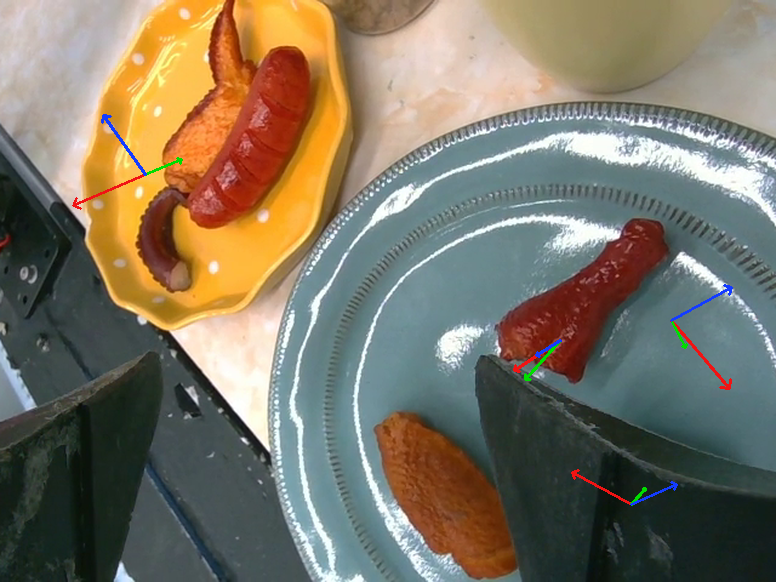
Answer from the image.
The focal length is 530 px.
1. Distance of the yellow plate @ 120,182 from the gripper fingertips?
24.4 centimetres
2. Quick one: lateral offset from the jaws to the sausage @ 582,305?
right 8.4 centimetres
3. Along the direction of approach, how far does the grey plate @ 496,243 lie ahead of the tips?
6.3 centimetres
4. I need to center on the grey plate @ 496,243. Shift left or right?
right
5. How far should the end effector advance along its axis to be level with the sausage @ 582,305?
2.4 centimetres
